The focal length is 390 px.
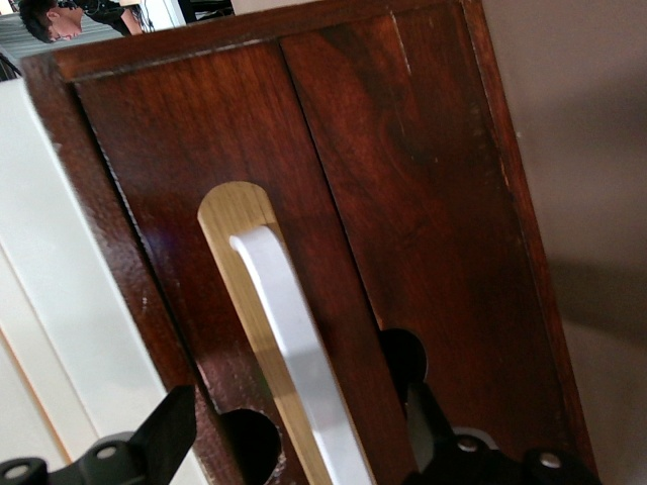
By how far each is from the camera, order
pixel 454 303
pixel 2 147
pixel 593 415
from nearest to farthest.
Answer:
pixel 2 147, pixel 454 303, pixel 593 415

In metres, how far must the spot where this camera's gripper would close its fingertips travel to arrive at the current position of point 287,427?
0.029

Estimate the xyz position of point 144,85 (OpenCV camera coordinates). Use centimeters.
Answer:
(-6.8, -6.1, 14.6)

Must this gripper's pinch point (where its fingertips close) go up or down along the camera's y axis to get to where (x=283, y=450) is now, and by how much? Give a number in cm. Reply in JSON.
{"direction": "down", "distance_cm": 3.9}

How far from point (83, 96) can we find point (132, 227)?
0.162ft

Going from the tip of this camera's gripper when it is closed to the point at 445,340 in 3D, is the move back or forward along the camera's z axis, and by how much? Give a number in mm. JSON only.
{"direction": "forward", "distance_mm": 37}

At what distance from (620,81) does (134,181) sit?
19.4cm

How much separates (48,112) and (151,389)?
11.0 centimetres

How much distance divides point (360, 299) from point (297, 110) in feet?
0.289

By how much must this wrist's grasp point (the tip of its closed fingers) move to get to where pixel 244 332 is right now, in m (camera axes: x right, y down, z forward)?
(-0.023, -0.017, 0.002)

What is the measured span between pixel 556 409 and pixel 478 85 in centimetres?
19.2

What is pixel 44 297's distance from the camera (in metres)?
0.143

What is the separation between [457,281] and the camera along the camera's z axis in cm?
20.0

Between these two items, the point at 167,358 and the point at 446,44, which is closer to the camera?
the point at 167,358

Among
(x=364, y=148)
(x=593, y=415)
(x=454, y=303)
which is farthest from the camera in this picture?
(x=593, y=415)

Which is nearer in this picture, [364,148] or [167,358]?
[167,358]

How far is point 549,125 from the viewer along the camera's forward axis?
189 millimetres

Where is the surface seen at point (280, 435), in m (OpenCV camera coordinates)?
(-0.021, 0.084, 0.175)

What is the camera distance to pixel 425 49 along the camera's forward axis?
0.606 feet

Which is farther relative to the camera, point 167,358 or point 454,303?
point 454,303

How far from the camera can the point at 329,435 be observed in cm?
14.7

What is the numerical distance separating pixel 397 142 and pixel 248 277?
0.303ft

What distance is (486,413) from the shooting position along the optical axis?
0.701ft

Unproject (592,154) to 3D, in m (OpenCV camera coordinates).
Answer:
(0.120, -0.042, 0.176)

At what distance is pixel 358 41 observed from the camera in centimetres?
17.3

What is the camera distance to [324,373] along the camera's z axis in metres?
0.144

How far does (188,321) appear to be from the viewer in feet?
0.516
